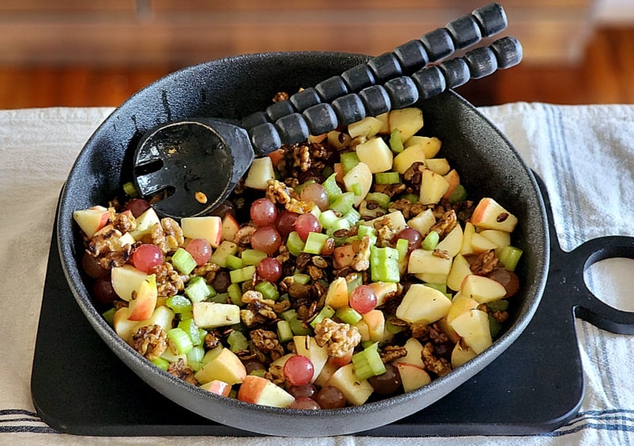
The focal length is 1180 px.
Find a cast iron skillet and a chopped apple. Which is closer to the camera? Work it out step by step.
Cast iron skillet: pixel (243, 100), depth ≈ 76.5 cm
Chopped apple: pixel (423, 305), depth ≈ 66.4 cm
Comparison: 66.4 < 76.5
Closer: chopped apple
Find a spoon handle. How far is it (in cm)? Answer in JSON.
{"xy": [384, 96], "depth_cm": 70.0}
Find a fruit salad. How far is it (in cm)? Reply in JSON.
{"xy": [311, 272], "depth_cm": 68.6}
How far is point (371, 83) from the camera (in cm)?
71.1
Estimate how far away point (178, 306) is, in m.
0.667
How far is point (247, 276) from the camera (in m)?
0.694
